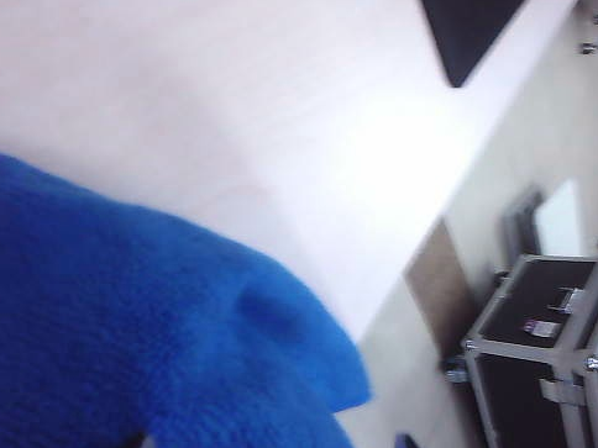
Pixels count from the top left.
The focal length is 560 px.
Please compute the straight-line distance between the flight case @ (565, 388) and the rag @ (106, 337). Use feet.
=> 5.7ft
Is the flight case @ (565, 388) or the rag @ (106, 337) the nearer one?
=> the rag
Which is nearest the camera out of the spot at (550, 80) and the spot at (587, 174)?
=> the spot at (550, 80)
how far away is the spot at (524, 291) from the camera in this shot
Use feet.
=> 6.4ft
